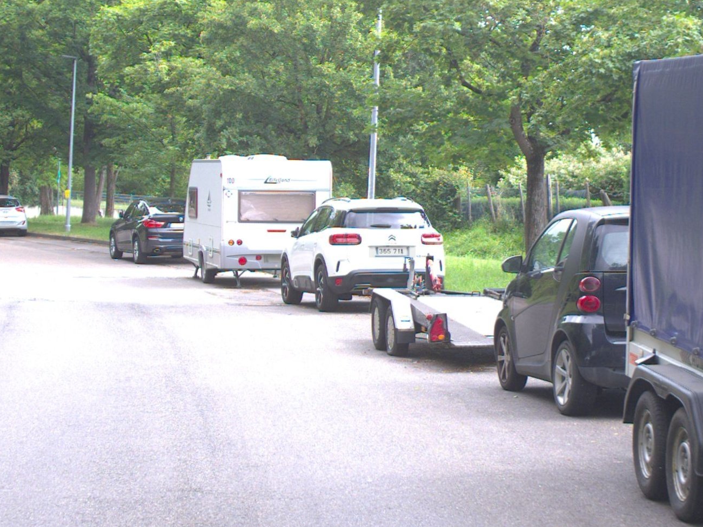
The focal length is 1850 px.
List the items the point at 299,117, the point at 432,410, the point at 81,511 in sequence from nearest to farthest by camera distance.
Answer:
the point at 81,511 < the point at 432,410 < the point at 299,117

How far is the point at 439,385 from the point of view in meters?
16.3

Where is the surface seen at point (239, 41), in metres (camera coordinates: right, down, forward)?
(-2.79, -5.52, 46.28)

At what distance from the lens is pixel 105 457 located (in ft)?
37.9

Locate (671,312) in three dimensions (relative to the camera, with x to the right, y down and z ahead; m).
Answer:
(1.79, 0.27, 10.36)

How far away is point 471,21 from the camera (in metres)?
27.9

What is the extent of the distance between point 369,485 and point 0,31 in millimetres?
58638

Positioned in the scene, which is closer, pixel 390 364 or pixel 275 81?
pixel 390 364

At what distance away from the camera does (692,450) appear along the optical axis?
363 inches

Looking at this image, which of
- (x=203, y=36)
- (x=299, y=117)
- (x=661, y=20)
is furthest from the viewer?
(x=203, y=36)

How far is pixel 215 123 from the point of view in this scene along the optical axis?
160ft

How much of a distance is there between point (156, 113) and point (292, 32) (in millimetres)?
14022

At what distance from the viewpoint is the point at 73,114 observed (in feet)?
225

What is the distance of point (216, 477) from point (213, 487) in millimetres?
455

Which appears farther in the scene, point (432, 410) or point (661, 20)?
point (661, 20)

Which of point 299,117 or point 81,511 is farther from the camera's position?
point 299,117

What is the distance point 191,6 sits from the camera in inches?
1989

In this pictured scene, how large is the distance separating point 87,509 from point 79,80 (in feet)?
197

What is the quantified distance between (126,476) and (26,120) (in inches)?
2571

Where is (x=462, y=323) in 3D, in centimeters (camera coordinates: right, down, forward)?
(104, 56, 1743)

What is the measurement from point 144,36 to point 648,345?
140 ft

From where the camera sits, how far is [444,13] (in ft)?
91.2

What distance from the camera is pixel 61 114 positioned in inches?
2701
